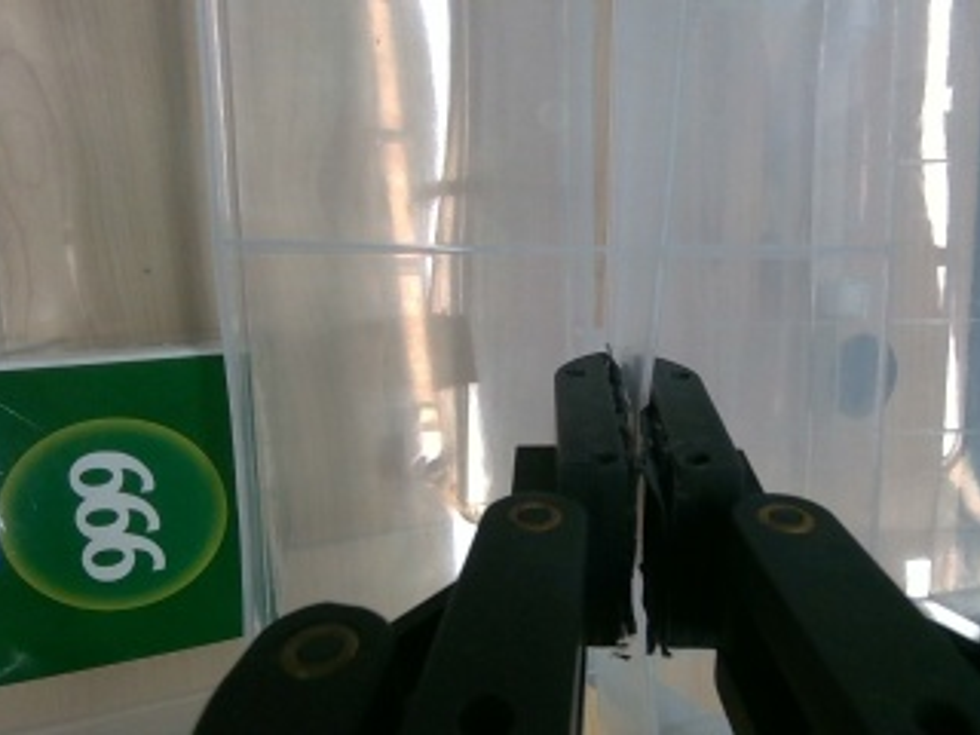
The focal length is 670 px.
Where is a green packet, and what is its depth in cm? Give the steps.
Location: (81, 451)
Edge pixels: (68, 367), (121, 659)
Apparent size = sqrt((121 - 68)^2 + (659 - 367)^2) = 297 px
Actual size: about 8.2 cm
Depth = focal length * actual size / apparent size = 670 * 8.2 / 297 = 18.5 cm
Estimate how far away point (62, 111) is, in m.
0.228
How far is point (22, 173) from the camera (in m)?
0.227
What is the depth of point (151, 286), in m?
0.245
